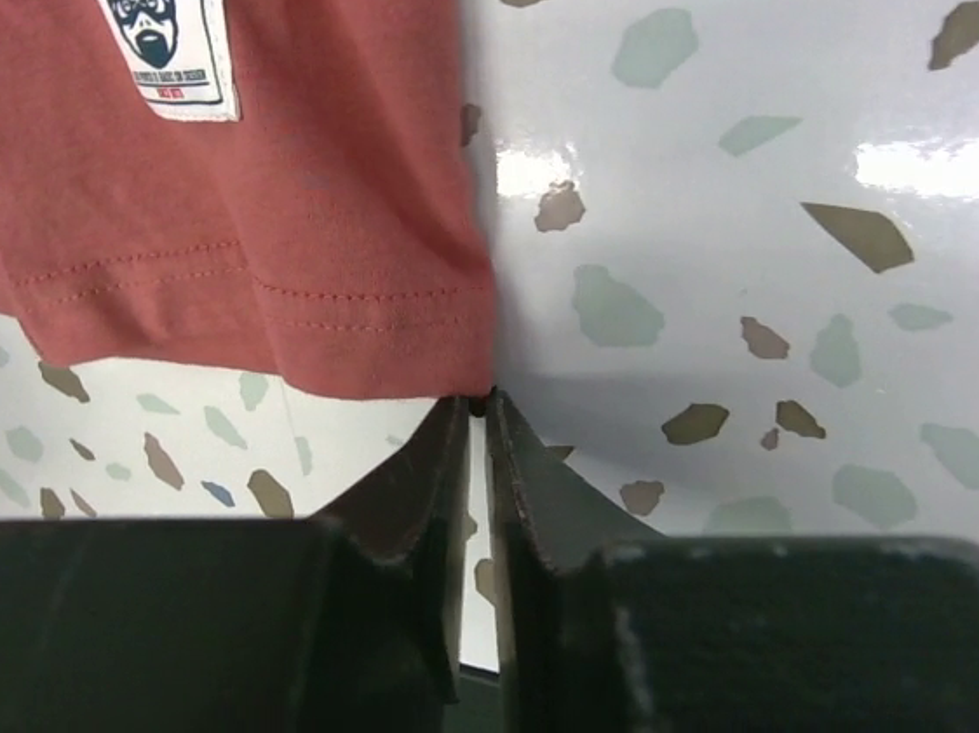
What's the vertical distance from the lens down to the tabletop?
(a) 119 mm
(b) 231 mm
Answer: (a) 119 mm
